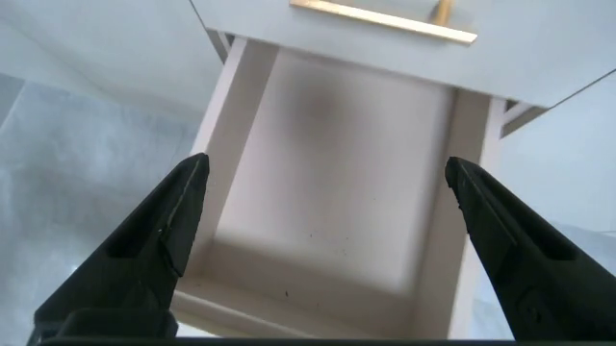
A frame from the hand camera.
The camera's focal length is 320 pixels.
Question: Check which of the spot at pixel (x=269, y=295) and the spot at pixel (x=20, y=197) is farther from the camera. Return JSON.
Answer: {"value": "spot at pixel (x=20, y=197)"}

Question: does the spot at pixel (x=386, y=287) sit further than 870 mm away from the lens
Return JSON.
Answer: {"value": false}

Question: Check whether the distance from the camera to the spot at pixel (x=213, y=247) is below 300 mm. Return JSON.
Answer: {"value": false}

Question: How far do you reckon the spot at pixel (x=253, y=171) is from the spot at pixel (x=386, y=287) (mm)? Return JSON.
Answer: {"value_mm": 260}

Question: Give the depth of the spot at pixel (x=417, y=169) relative to the camera. I need it in mm. Return JSON.
Answer: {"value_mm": 473}

Question: Estimate the distance from the camera to the spot at pixel (x=437, y=161). I need it in mm. Return JSON.
Answer: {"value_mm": 473}

Question: Give me the direct distance from the spot at pixel (x=20, y=197) to the spot at pixel (x=417, y=169). I need it in mm. Return JSON.
Answer: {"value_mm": 1041}

Question: quick q: the spot at pixel (x=253, y=171) under 200 mm from the cam? Return JSON.
Answer: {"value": false}

